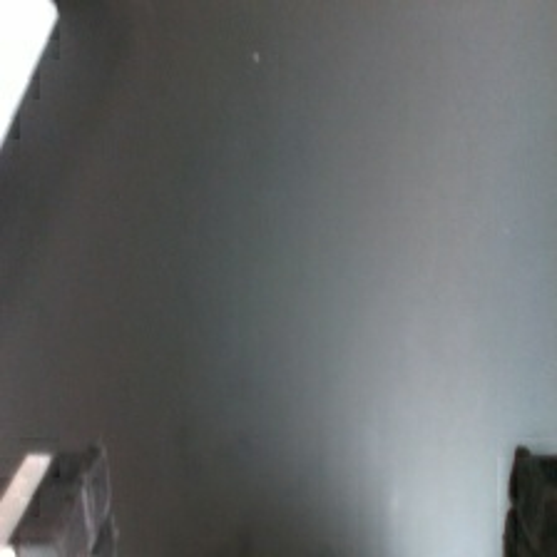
larger camera distance pixel (411, 530) or pixel (172, 247) = pixel (411, 530)
pixel (140, 185) range from camera (cm) = 18
farthest of pixel (379, 389) and pixel (312, 26) = pixel (379, 389)
